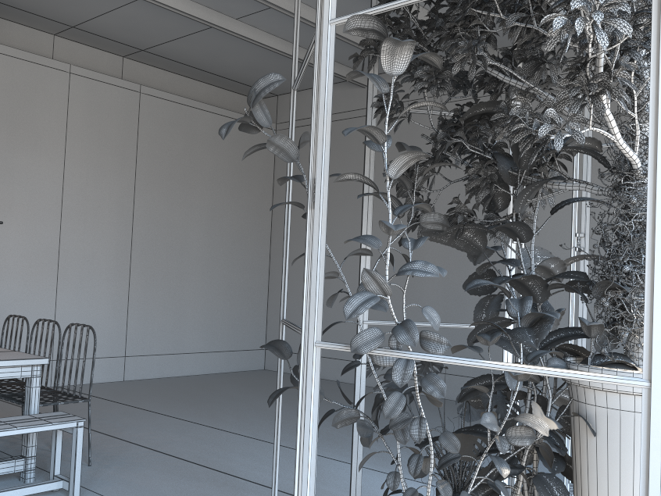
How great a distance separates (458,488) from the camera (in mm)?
3359

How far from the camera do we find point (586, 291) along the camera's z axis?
2.67 meters

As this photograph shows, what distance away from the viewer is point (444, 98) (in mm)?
8993

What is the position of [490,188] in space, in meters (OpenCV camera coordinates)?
(0.65, -0.24, 2.84)

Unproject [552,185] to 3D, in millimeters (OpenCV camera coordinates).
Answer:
(903, -255, 2856)

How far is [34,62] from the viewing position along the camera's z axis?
7972 millimetres

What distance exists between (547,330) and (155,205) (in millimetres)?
7635

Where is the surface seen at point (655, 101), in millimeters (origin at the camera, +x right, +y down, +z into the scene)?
(791, -358, 1716)

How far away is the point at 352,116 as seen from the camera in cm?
997

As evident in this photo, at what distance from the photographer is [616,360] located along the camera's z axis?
2505 millimetres

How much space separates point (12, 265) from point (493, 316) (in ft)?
20.7

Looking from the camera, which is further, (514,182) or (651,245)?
(514,182)

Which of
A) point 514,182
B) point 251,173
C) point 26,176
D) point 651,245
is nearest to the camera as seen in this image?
point 651,245

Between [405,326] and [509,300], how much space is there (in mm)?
526

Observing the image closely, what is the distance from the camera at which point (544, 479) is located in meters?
2.60

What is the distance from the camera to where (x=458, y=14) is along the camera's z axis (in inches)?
106

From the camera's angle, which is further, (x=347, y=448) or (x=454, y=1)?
(x=347, y=448)

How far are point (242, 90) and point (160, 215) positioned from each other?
2.70 m

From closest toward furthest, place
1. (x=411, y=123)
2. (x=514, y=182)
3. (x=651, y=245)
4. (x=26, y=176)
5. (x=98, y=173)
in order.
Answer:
(x=651, y=245)
(x=514, y=182)
(x=26, y=176)
(x=98, y=173)
(x=411, y=123)

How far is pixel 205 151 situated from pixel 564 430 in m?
7.98

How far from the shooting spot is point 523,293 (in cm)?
284

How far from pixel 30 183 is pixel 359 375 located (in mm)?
5889
